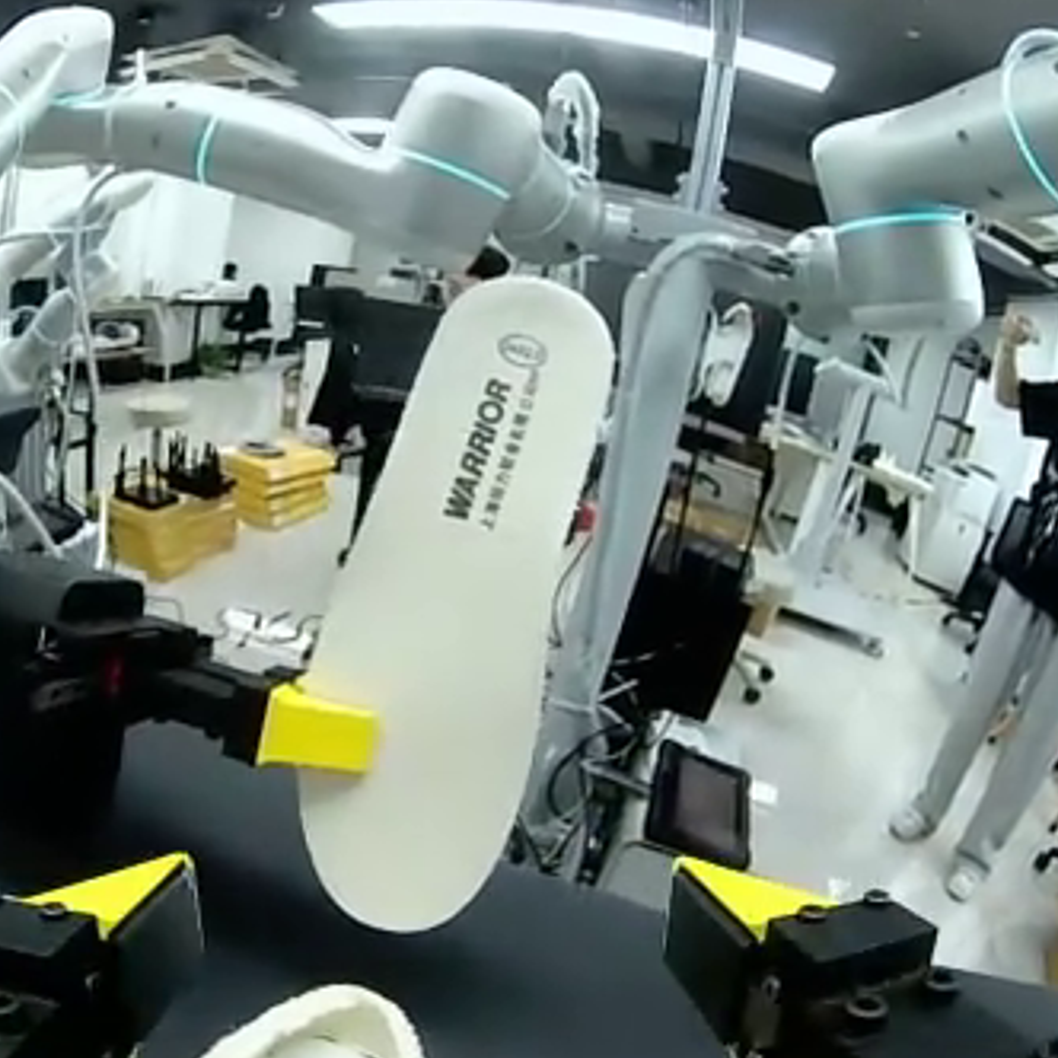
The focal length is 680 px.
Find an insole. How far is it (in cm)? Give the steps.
Location: (434, 638)
Opposite edges: (340, 579), (549, 622)
Size in the image = √((549 − 340)² + (622 − 579)²) = 213 px
Actual size ≈ 7.5 cm
Depth = focal length × actual size / size in the image = 680 × 7.5 / 213 = 23.9 cm
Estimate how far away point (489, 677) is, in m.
0.233
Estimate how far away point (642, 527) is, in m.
0.996
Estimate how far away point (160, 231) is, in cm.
472.3
